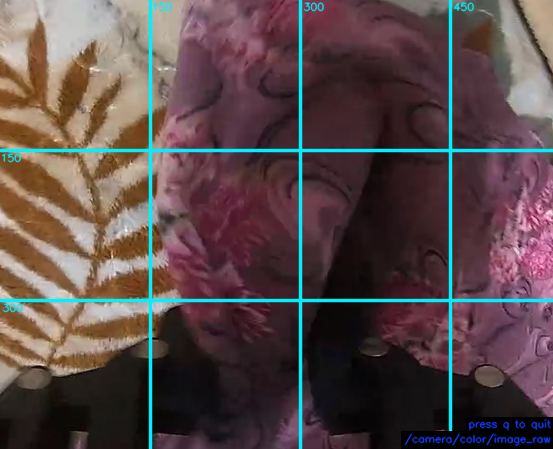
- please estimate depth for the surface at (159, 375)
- 7.6 cm
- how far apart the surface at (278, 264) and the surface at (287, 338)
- 1.9 cm
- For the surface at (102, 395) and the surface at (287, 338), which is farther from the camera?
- The surface at (287, 338)
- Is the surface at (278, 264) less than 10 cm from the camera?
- Yep
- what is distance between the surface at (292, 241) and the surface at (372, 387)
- 3.4 cm
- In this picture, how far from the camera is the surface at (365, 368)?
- 7.5 cm
